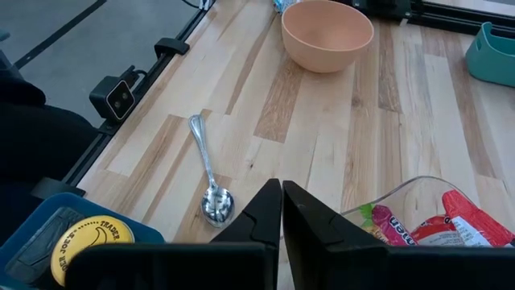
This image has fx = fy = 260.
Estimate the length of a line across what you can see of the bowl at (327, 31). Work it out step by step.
Actual size ≈ 14.0 cm
Edge pixels: (282, 36), (372, 36)
Size in the image = 372 - 282 = 90 px
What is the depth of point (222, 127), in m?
0.38
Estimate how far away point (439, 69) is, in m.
0.49
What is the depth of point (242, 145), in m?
0.37
